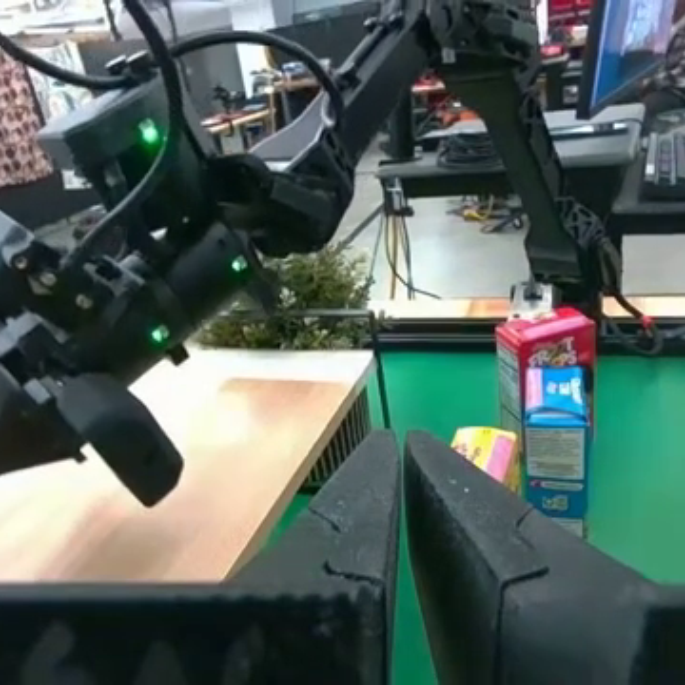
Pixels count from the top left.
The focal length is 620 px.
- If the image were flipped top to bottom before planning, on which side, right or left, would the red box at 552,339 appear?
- Right
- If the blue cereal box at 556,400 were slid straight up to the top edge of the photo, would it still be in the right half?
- Yes
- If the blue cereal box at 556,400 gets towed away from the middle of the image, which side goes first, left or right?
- Right
